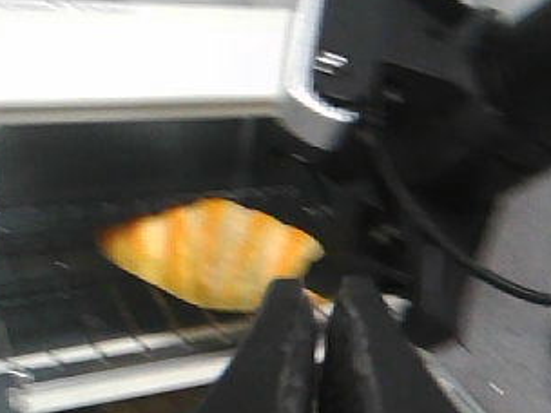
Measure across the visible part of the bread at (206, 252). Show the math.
True size ~ 6.2 cm
Edge pixels: (184, 300), (230, 201)
Size in pixels = sqrt((230 - 184)**2 + (300 - 201)**2) = 109 px
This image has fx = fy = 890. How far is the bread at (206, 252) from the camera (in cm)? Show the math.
Distance = focal length * true size / size in pixels = 890 * 6.2 / 109 = 50.6 cm
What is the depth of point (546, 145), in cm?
31.5
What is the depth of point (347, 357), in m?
0.09
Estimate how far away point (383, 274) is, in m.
0.35
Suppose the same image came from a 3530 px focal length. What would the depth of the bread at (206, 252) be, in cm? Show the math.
Distance = focal length * true size / size in pixels = 3530 * 6.2 / 109 = 200.8 cm
